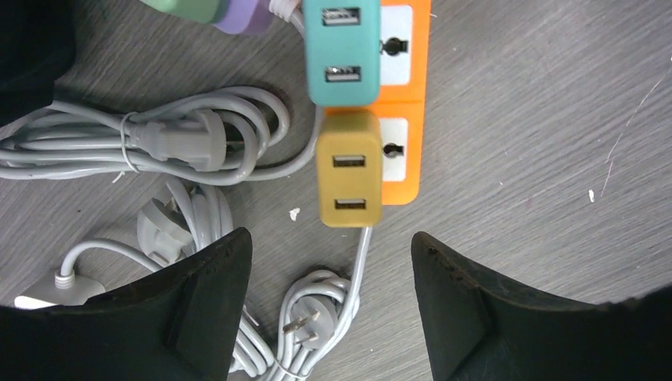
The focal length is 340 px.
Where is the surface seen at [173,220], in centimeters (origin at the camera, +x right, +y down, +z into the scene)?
(-9.3, 1.6, 19.7)

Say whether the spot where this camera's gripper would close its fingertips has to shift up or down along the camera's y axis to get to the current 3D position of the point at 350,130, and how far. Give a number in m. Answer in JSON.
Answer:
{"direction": "up", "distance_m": 0.041}

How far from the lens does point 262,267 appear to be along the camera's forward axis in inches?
10.07

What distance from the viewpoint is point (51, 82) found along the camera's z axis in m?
0.17

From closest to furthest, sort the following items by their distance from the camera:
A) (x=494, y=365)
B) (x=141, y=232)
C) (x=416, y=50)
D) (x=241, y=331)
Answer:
(x=494, y=365)
(x=416, y=50)
(x=141, y=232)
(x=241, y=331)

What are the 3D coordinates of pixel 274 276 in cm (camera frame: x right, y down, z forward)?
(-4.6, 6.3, 25.9)

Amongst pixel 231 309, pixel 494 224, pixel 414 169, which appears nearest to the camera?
pixel 231 309

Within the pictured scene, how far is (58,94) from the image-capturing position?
21.4 centimetres

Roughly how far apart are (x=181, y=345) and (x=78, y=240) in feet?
0.81

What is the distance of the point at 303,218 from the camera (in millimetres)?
234

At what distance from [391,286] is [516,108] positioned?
14.4cm

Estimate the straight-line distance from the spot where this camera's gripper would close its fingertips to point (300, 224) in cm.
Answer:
8.9

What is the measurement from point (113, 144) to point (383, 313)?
0.704 feet

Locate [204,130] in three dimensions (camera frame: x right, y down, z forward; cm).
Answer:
(-6.7, -3.1, 17.3)

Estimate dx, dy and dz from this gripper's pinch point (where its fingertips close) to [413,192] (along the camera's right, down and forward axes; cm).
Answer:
(4.3, -1.8, 3.3)

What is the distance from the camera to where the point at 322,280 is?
0.24m

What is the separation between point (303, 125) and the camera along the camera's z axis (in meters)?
0.20

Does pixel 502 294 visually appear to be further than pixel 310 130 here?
No

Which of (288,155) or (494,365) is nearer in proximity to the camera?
(494,365)

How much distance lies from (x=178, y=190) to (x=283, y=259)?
3.57 inches

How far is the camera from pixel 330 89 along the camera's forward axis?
11.9cm

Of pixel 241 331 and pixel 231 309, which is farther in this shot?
pixel 241 331

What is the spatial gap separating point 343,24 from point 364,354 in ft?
0.84

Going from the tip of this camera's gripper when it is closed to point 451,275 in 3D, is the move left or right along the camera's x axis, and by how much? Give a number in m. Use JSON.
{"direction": "right", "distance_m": 0.034}

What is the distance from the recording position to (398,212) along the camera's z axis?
8.80 inches

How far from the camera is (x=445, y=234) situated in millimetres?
226

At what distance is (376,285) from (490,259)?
0.264ft
